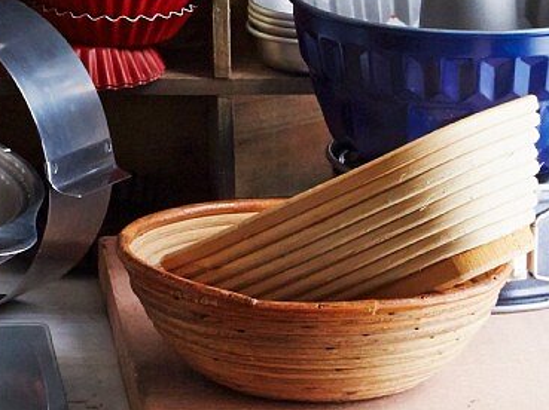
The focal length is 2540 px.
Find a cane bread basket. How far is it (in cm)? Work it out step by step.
Pixel: (296, 327)
Endpoints: (133, 285), (457, 354)
Apparent size = √((457 - 133)² + (354 - 285)²) = 331 px
Actual size ≈ 19.5 cm
Distance = focal length · actual size / apparent size = 2540 · 19.5 / 331 = 149.6 cm
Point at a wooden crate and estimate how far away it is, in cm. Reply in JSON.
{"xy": [209, 58], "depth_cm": 181.4}
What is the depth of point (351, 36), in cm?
162.2
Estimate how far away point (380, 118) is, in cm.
162.9
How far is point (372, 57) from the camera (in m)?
1.616
